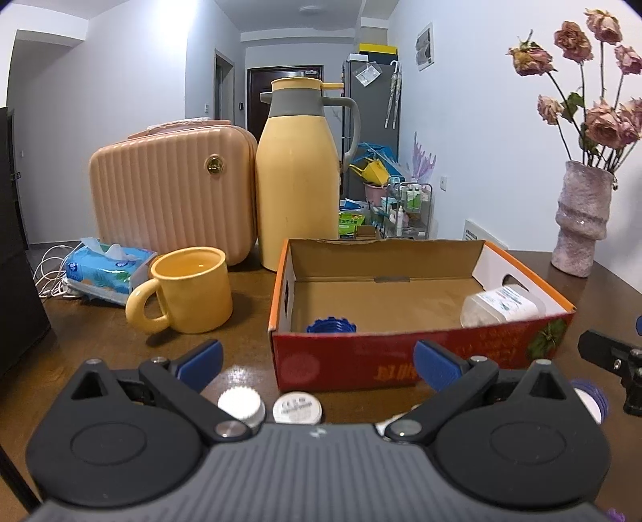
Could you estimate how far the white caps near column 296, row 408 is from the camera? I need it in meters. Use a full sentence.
The white caps near column 296, row 408 is at a depth of 0.233 meters.
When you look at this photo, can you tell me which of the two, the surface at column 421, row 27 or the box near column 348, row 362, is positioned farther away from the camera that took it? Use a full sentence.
Between the surface at column 421, row 27 and the box near column 348, row 362, the object deeper in the scene is the surface at column 421, row 27.
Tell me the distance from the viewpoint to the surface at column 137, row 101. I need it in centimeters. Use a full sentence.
The surface at column 137, row 101 lies at roughly 212.7 centimeters from the camera.
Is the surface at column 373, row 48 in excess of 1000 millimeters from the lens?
Yes
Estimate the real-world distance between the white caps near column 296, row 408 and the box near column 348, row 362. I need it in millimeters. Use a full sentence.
The box near column 348, row 362 lies at a distance from the white caps near column 296, row 408 of about 59 millimeters.
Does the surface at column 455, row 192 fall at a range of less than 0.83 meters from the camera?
No
